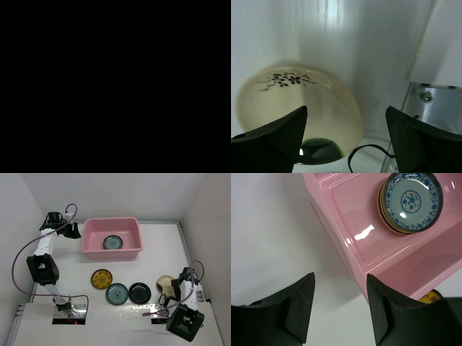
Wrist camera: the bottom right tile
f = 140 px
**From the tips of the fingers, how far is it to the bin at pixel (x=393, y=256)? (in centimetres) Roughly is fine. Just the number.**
25

